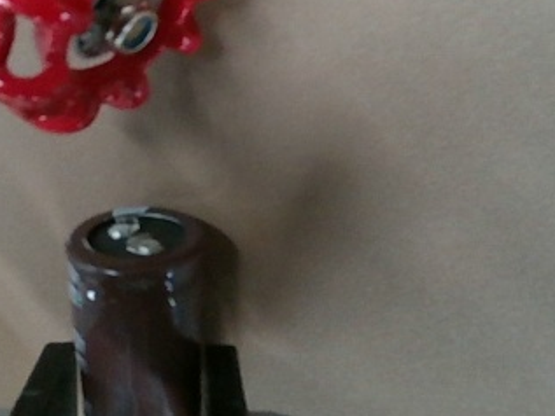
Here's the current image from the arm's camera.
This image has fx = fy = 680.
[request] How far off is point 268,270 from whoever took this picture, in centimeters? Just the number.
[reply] 15.6
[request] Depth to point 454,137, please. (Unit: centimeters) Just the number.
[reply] 13.4
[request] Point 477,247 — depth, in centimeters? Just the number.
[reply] 14.3
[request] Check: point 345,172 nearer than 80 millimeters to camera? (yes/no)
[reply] No
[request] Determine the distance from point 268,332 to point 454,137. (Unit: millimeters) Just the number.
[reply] 63
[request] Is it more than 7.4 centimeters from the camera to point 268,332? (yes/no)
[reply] Yes
